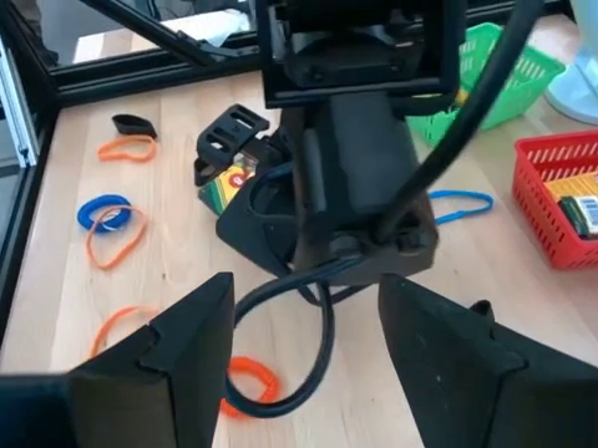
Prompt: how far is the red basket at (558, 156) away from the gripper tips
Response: The gap is 14.3 inches.

